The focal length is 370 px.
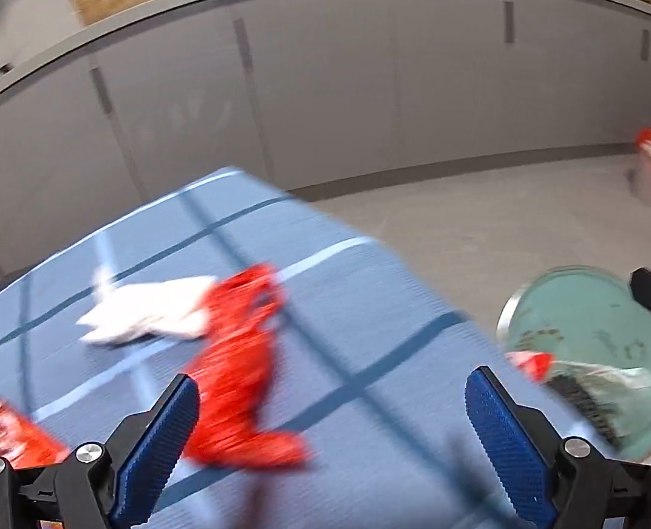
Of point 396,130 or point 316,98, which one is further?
point 396,130

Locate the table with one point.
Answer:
(345, 300)

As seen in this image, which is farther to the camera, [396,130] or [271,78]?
[396,130]

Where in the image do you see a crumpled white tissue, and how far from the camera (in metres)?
(151, 309), 0.242 metres

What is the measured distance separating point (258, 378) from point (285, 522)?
76 mm

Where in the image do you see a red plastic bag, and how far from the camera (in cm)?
(237, 361), 18.3 cm

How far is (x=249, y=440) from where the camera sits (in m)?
0.161

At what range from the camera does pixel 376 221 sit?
115.2cm

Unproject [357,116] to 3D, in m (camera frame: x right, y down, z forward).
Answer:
(0.096, -0.452, 1.081)

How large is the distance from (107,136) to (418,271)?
0.991 m

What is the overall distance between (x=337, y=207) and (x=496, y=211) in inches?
20.60

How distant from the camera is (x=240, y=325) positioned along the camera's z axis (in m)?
0.207

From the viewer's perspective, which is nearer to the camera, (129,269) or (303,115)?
(129,269)

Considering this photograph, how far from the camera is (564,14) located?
890 millimetres

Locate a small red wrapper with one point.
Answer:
(14,441)

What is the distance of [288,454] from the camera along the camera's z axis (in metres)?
0.155

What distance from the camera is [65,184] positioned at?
100.8cm

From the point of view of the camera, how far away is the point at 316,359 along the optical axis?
0.214 metres

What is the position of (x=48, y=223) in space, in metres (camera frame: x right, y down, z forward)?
(-0.993, -0.155, 1.073)

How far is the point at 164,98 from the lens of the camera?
93.0 cm

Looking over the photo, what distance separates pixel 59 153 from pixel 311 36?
0.849 metres
